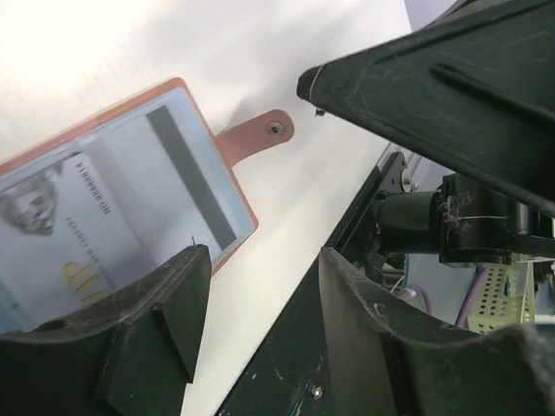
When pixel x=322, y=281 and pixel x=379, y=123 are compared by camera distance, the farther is pixel x=322, y=281.
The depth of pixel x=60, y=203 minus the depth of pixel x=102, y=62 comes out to -2.6 cm.
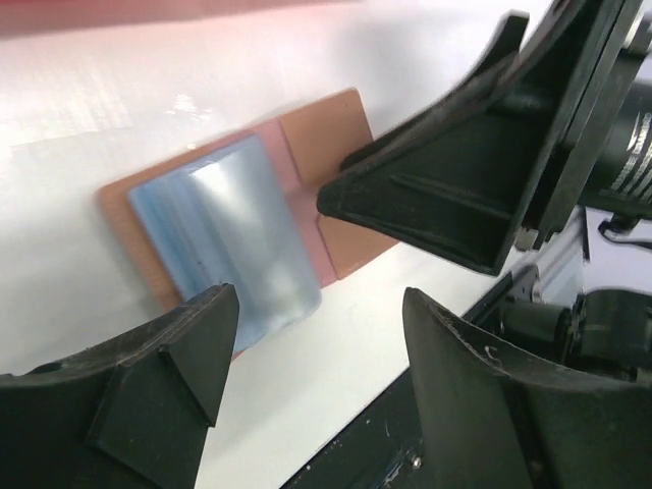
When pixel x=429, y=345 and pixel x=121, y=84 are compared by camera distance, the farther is pixel x=121, y=84.
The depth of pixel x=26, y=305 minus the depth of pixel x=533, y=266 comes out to -31.5 cm.
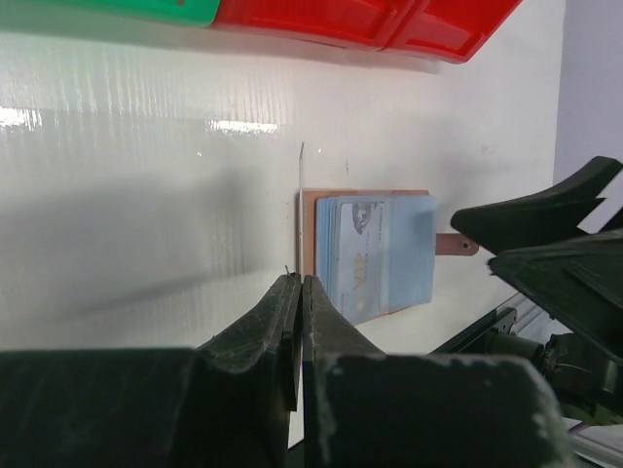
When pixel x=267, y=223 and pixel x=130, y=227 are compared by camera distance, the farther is pixel x=267, y=223.
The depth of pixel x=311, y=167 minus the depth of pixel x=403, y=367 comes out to 21.8 cm.
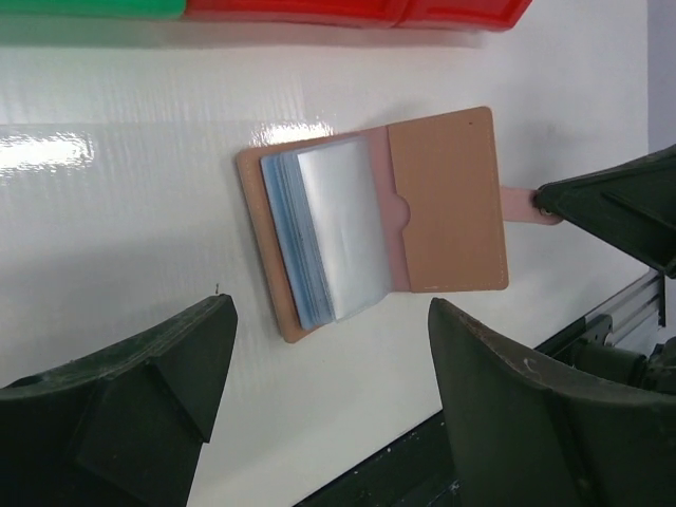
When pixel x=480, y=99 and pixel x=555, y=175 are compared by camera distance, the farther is pixel x=555, y=175.
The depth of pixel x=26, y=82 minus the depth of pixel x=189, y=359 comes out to 4.8 cm.
